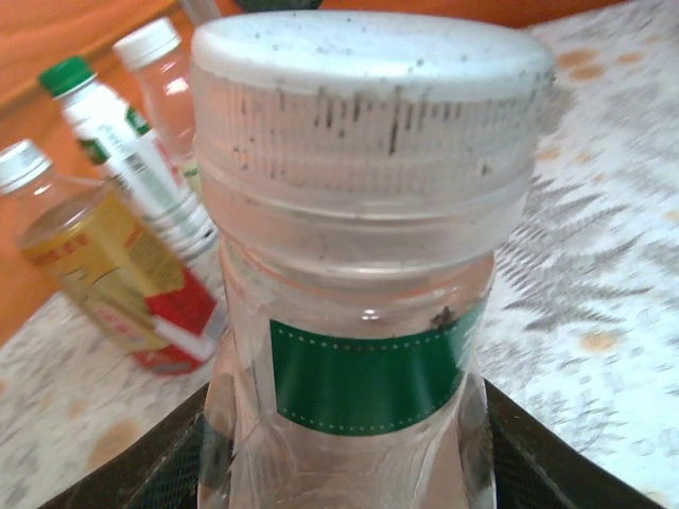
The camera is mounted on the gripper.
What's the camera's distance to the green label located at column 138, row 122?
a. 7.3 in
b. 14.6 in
b.
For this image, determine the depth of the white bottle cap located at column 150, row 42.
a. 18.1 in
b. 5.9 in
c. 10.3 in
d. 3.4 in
c.
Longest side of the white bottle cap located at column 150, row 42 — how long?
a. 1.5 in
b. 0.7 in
a.
